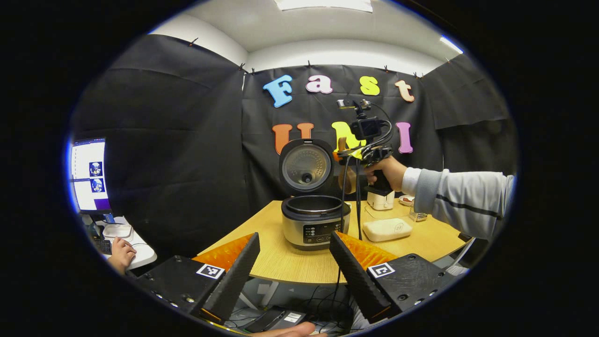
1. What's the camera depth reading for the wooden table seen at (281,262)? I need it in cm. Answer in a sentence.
From the viewpoint of this photo, the wooden table seen at (281,262) is 36.8 cm away.
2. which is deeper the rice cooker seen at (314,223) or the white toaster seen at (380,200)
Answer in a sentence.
Of the rice cooker seen at (314,223) and the white toaster seen at (380,200), the more distant from the viewpoint is the white toaster.
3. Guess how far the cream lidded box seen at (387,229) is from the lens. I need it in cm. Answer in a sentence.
From the look of it, the cream lidded box seen at (387,229) is 44.6 cm from the camera.
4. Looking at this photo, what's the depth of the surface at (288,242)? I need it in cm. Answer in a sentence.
The depth of the surface at (288,242) is 49.7 cm.
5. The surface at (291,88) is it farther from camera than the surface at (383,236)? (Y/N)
Y.
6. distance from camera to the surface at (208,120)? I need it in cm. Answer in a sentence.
The surface at (208,120) appears at a camera distance of 83.0 cm.
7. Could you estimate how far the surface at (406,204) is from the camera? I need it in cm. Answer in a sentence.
From the look of it, the surface at (406,204) is 73.4 cm from the camera.
